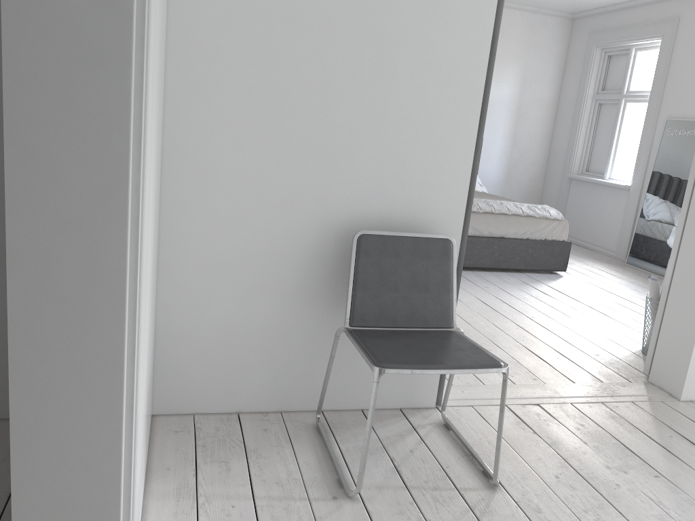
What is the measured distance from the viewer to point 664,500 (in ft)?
7.02

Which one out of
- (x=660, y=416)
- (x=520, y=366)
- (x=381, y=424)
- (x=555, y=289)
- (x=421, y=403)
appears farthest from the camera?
(x=555, y=289)

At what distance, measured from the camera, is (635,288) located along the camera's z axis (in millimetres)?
5378

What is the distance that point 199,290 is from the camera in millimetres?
2265

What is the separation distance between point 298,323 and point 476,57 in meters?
1.25

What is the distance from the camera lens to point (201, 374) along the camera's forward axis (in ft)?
7.71

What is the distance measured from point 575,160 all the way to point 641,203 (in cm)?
131

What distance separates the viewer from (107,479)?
1.27 m

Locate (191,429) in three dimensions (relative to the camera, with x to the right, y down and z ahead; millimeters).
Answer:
(-589, 643, 2266)

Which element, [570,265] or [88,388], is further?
[570,265]

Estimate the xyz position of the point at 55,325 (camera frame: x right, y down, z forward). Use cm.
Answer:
(-57, 13, 117)

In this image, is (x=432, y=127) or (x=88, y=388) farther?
(x=432, y=127)

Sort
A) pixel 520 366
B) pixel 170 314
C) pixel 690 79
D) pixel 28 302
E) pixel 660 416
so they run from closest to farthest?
1. pixel 28 302
2. pixel 170 314
3. pixel 660 416
4. pixel 520 366
5. pixel 690 79

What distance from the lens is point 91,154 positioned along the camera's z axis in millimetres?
1109

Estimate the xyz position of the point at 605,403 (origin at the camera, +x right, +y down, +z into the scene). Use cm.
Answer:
(124, 70, 290)

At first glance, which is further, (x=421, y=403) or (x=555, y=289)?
(x=555, y=289)

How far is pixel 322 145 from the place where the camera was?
2.25m

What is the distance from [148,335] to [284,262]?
73 centimetres

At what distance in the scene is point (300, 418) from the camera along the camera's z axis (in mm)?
2433

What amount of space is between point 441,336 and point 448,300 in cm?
17

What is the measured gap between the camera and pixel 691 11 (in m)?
5.91

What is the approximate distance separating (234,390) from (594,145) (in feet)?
21.1

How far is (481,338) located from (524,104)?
16.8 feet
